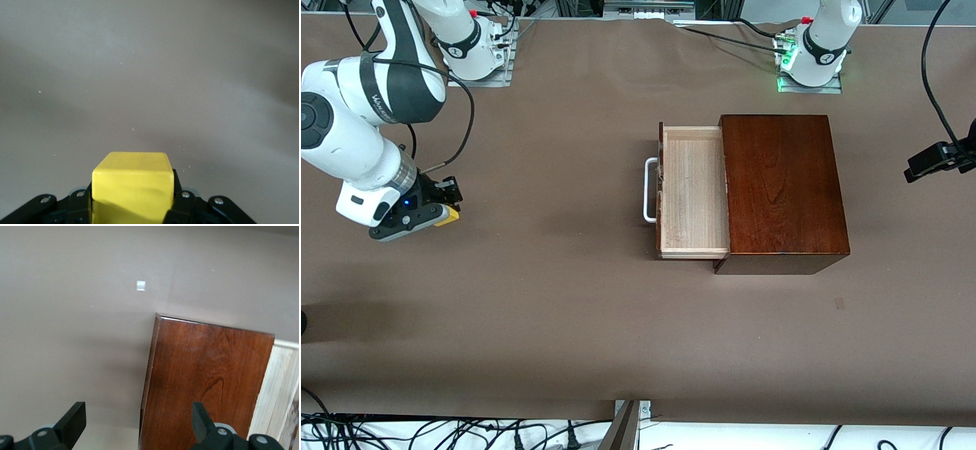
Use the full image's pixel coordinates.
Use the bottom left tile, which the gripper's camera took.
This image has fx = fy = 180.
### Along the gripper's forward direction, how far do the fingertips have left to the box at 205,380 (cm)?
23.6 cm

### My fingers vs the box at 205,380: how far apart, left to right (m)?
right by 0.131 m

